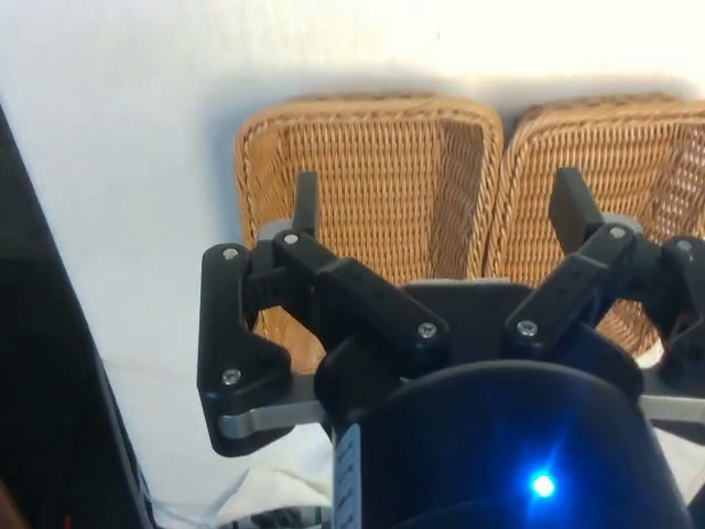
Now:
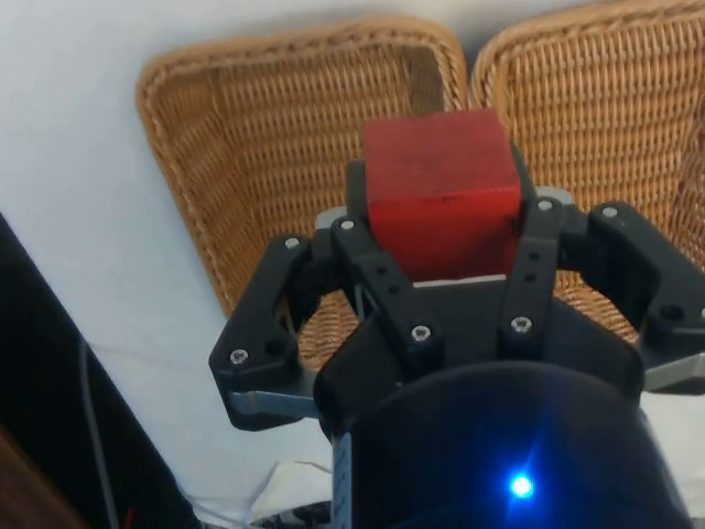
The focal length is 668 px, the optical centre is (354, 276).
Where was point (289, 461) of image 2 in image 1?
[260, 467]
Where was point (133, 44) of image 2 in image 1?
[219, 92]
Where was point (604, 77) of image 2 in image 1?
[593, 155]
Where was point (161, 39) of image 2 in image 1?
[244, 90]
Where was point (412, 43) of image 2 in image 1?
[468, 121]
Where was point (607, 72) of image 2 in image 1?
[595, 151]
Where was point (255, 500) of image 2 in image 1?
[222, 505]
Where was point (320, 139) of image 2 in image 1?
[360, 183]
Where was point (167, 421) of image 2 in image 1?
[155, 426]
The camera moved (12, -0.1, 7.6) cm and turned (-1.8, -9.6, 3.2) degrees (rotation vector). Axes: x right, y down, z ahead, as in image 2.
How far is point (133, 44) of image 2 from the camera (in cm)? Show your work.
Match in image 1: (219, 92)
Lens distortion: small
With the camera's turn undone = (219, 92) rotated by (1.8, 9.6, -3.2) degrees = (322, 78)
Parallax in x = 322 − 133 = 189 px
Pixels from centre = 322 − 354 = -32 px
Depth = (focal length × move right − pixels from centre × move ahead) ÷ parallax = (668 × 12 − (-32) × 7.6) ÷ 189 = (8016 − (-243.2)) ÷ 189 = 8259.2 ÷ 189 = 43.7 cm
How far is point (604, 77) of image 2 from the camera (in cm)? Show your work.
Match in image 1: (593, 155)
Lens distortion: small
With the camera's turn undone = (593, 155) rotated by (1.8, 9.6, -3.2) degrees = (722, 105)
Parallax in x = 722 − 604 = 118 px
Pixels from centre = 722 − 354 = 368 px
Depth = (focal length × move right − pixels from centre × move ahead) ÷ parallax = (668 × 12 − 368 × 7.6) ÷ 118 = (8016 − 2796.8) ÷ 118 = 5219.2 ÷ 118 = 44.2 cm
